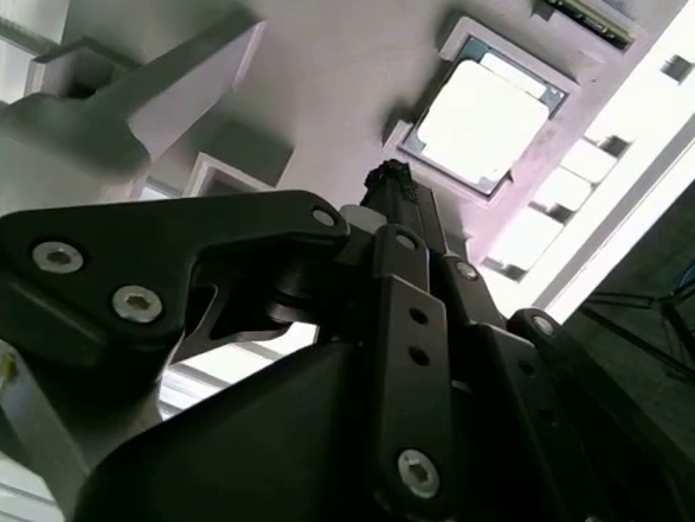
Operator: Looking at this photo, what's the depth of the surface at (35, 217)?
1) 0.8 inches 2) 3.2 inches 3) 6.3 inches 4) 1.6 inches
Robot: 2
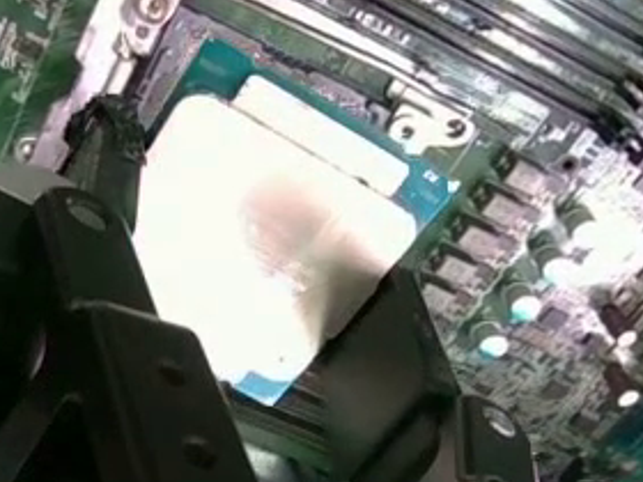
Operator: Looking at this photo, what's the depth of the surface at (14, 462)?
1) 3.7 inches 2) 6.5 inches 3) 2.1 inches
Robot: 1
